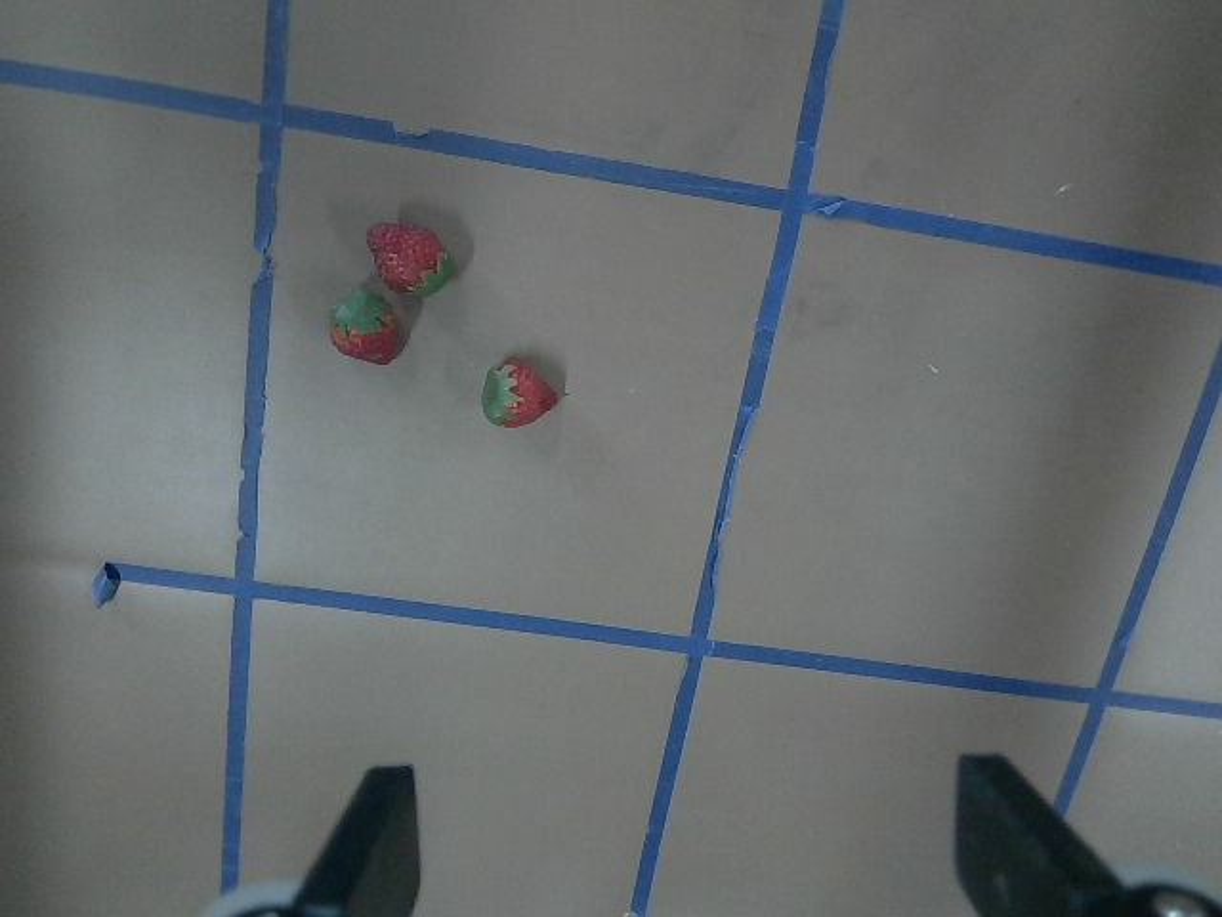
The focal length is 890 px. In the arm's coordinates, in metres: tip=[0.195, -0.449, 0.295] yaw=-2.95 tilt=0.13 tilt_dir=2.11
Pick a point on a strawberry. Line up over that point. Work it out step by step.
Strawberry: pixel (413, 262)
Going straight down, the gripper lands at: (615, 443)
Error right in the picture ≈ -0.088 m
Error up in the picture ≈ 0.092 m
Picture right, in the arm's axes = (cos(yaw), sin(yaw)) = (cos(-2.95), sin(-2.95)) = (-0.982, -0.190)
Picture up, in the arm's axes = (-sin(yaw), cos(yaw)) = (0.190, -0.982)
Move = error right · picture right + error up · picture up = -0.088 · (-0.982, -0.190) + 0.092 · (0.190, -0.982) = (0.104, -0.074) m
Target = tip + move = (0.195, -0.449) + (0.104, -0.074) = (0.299, -0.523) m
Length of the move = √(0.104² + (-0.074)²) = 0.128 m
Lined up already (within 0.02 m)? 0.128 ≥ 0.02, so no
